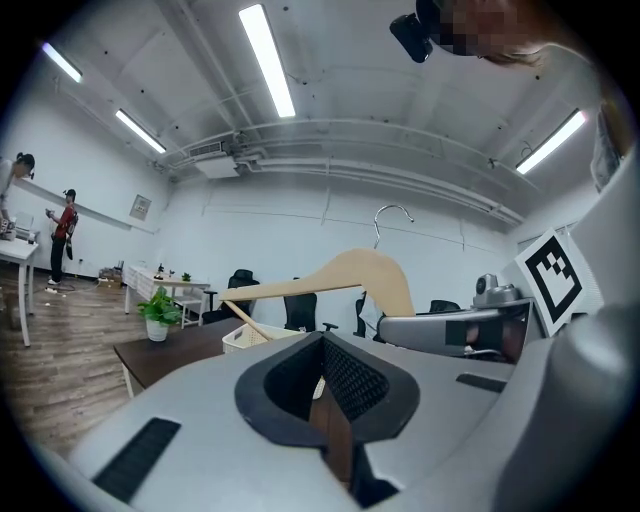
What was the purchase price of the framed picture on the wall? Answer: The purchase price of the framed picture cannot be determined from the photo.
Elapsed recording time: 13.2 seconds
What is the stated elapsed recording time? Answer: The stated elapsed recording time is 13.2 seconds.
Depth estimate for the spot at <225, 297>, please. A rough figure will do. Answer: about 0.2 m
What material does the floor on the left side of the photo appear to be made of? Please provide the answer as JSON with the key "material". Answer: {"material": "wood"}
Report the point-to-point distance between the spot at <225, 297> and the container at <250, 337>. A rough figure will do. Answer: about 0.5 m
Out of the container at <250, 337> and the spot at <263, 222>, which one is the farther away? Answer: the spot at <263, 222>
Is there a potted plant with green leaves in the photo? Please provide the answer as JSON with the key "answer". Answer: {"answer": "yes"}
